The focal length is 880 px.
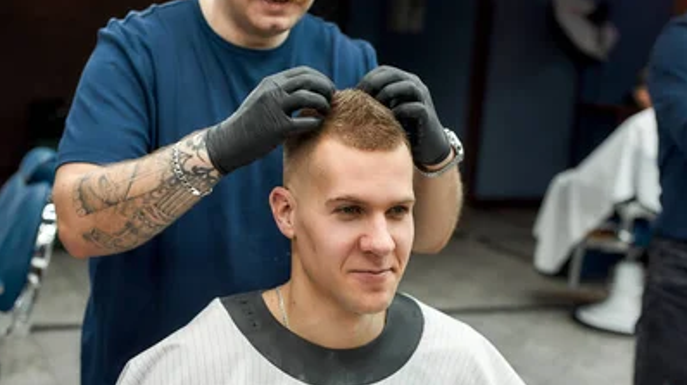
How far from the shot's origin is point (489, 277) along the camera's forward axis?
527 cm

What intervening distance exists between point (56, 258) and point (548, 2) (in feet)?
15.5

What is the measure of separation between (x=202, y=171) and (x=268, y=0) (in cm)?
26

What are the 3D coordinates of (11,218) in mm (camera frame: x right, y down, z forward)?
(-851, 66, 2226)

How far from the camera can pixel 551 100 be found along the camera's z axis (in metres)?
7.83

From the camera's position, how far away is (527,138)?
7.83 m

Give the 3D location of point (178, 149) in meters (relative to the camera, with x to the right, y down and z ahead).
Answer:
(-0.20, -0.05, 1.08)

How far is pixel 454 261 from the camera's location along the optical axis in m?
5.62

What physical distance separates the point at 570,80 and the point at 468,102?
0.99 metres

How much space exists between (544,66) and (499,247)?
228 cm

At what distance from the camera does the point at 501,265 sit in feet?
18.4

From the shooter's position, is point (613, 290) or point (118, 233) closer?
point (118, 233)

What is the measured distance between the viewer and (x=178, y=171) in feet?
3.51

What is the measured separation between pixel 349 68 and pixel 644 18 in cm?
724

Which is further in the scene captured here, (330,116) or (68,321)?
(68,321)

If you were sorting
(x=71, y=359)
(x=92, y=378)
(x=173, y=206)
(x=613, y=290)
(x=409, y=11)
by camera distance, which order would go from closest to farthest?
(x=173, y=206)
(x=92, y=378)
(x=71, y=359)
(x=613, y=290)
(x=409, y=11)

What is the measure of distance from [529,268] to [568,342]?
146 cm

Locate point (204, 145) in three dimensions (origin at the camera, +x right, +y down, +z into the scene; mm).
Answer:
(-169, -57, 1061)

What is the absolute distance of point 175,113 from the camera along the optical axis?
1.23 m

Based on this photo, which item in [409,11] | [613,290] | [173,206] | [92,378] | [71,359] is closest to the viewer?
[173,206]

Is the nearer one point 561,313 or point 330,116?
point 330,116

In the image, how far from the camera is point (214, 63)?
1.25 metres

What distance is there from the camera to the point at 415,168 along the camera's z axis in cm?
121
